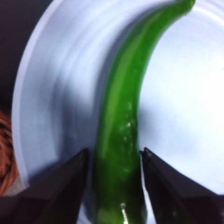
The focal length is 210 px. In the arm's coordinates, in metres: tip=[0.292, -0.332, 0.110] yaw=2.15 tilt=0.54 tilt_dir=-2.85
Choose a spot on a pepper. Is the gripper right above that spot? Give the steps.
Pepper: pixel (119, 126)
Spot straight below the gripper: (115, 155)
Offset right in the picture: about -0.002 m
Offset up in the picture: about 0.016 m
Picture right, in the arm's axes = (cos(yaw), sin(yaw)) = (cos(2.15), sin(2.15)) = (-0.547, 0.837)
Picture up, in the arm's axes = (-sin(yaw), cos(yaw)) = (-0.837, -0.547)
Move = offset right * picture right + offset up * picture up = -0.002 * (-0.547, 0.837) + 0.016 * (-0.837, -0.547) = (-0.012, -0.010) m
Goal = tip + move = (0.292, -0.332) + (-0.012, -0.010) = (0.280, -0.342) m
Length of the move = sqrt((-0.012)^2 + (-0.010)^2) = 0.016 m
Lined up (within 0.02 m)? 0.016 < 0.02, so yes
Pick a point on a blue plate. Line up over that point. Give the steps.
Blue plate: pixel (56, 61)
Spot straight below the gripper: (115, 155)
Offset right in the picture: about -0.036 m
Offset up in the picture: about 0.052 m
Picture right, in the arm's axes = (cos(yaw), sin(yaw)) = (cos(2.15), sin(2.15)) = (-0.547, 0.837)
Picture up, in the arm's axes = (-sin(yaw), cos(yaw)) = (-0.837, -0.547)
Move = offset right * picture right + offset up * picture up = -0.036 * (-0.547, 0.837) + 0.052 * (-0.837, -0.547) = (-0.024, -0.059) m
Goal = tip + move = (0.292, -0.332) + (-0.024, -0.059) = (0.268, -0.391) m
Length of the move = sqrt((-0.024)^2 + (-0.059)^2) = 0.064 m
Already lined up (within 0.02 m)? 0.064 >= 0.02, so no
